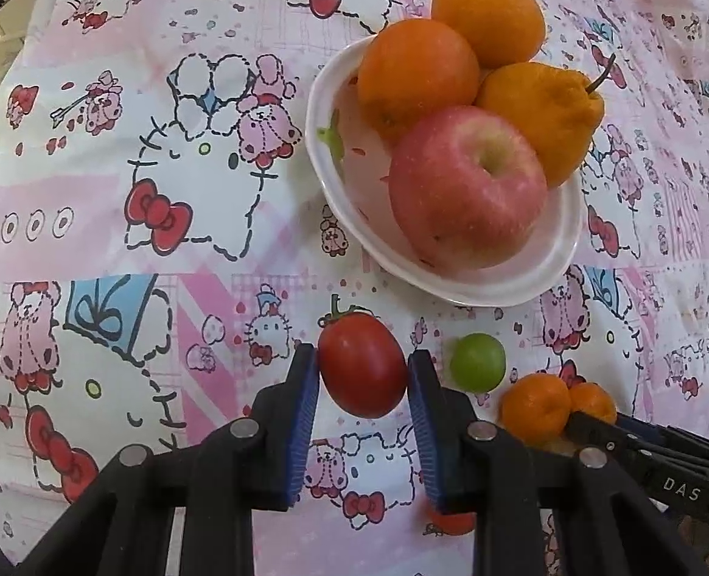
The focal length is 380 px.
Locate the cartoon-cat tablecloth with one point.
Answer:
(128, 190)

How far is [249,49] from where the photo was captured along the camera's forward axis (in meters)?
0.200

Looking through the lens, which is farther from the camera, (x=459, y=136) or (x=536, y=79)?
(x=536, y=79)

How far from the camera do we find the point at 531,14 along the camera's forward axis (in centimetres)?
17.4

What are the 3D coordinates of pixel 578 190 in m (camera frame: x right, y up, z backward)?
(0.162, 0.069, -0.230)

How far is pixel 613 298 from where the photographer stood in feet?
0.807

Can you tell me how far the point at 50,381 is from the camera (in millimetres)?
138

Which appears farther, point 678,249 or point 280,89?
point 678,249

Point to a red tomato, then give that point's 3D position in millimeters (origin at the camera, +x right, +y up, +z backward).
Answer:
(363, 364), at (3, -25, -119)

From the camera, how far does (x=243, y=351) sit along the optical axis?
0.172 metres

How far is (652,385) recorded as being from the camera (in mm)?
241

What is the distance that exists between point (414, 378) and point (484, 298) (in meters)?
0.102

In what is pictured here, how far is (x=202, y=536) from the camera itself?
0.047 m

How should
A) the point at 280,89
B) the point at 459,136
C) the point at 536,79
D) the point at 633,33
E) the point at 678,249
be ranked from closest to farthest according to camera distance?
the point at 459,136 → the point at 536,79 → the point at 280,89 → the point at 678,249 → the point at 633,33

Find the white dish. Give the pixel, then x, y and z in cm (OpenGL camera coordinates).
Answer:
[320, 136], at (-1.8, 8.1, -18.8)

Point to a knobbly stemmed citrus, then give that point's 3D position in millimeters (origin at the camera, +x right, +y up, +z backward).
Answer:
(542, 117), at (104, 92, -172)

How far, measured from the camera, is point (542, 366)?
225 millimetres

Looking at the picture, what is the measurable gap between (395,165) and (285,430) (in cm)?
13.0

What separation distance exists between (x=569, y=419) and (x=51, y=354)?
0.286 m

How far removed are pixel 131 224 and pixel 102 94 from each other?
9.4 cm

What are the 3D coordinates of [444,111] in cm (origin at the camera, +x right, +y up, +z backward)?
(4.2, 8.1, -15.6)

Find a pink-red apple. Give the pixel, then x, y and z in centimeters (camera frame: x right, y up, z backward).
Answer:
(466, 187), at (4.6, 4.1, -14.6)
